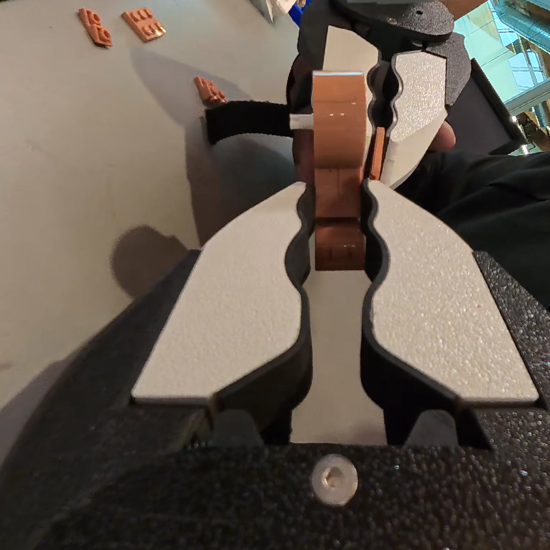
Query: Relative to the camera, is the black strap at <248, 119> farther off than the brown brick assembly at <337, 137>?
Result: yes
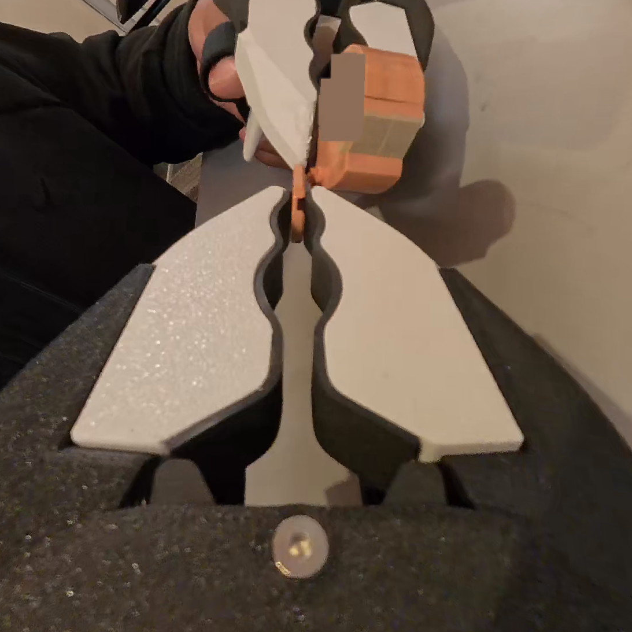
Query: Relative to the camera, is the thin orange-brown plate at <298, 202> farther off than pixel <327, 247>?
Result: yes
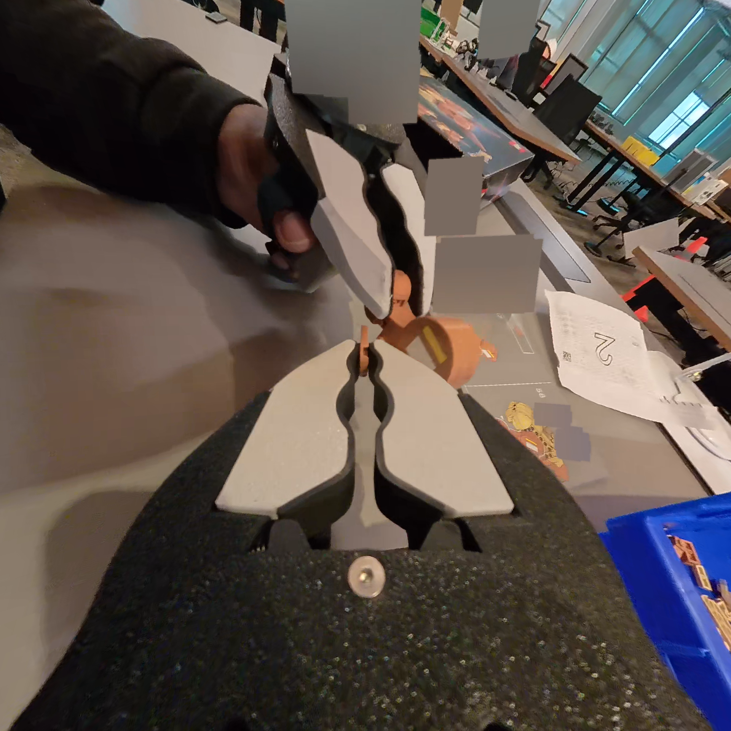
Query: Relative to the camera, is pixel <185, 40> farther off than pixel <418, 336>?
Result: yes
